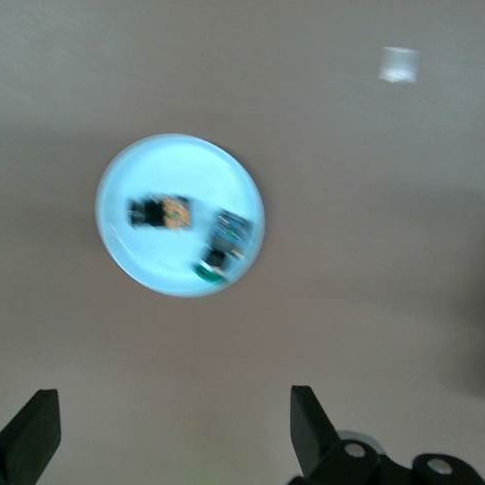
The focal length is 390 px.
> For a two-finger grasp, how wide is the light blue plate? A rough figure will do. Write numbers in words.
One hundred ninety-four millimetres
